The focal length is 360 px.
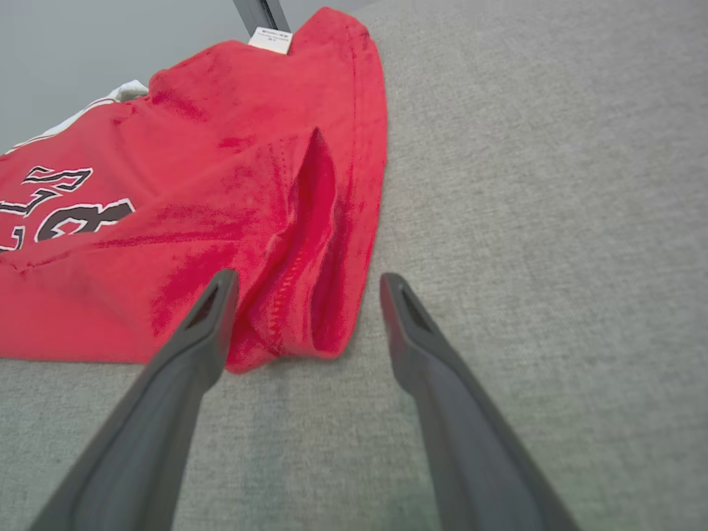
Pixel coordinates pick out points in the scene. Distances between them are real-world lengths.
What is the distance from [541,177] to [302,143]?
9.1 centimetres

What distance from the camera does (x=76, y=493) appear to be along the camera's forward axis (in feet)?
0.157

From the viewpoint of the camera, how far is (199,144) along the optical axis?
0.692 feet

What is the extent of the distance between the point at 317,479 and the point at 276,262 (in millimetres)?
70

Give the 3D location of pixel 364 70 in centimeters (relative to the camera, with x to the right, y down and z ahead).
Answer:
(0.6, -11.0, 20.3)

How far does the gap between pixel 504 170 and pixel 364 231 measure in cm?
6.0

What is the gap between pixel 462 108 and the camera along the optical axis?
6.81 inches

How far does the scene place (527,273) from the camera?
0.124m

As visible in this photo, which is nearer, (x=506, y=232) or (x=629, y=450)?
(x=629, y=450)

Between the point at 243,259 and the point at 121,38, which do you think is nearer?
the point at 243,259

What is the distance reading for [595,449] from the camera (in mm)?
97

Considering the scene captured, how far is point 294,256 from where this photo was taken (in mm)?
132

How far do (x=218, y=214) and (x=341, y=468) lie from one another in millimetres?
98

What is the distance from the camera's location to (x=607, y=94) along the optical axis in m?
0.158

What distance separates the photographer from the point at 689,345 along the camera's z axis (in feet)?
0.341

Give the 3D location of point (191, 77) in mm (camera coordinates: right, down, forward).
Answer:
(-112, -130, 234)

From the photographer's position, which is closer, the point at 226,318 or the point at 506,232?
the point at 226,318

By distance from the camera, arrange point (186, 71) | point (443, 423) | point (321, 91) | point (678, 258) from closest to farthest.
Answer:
point (443, 423)
point (678, 258)
point (321, 91)
point (186, 71)

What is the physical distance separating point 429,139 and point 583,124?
0.060 metres

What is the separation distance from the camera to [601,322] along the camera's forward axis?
11.2 centimetres

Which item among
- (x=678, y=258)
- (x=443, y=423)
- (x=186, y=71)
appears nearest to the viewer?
(x=443, y=423)

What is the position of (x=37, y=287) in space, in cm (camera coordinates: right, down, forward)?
(-15.4, 1.1, 15.7)
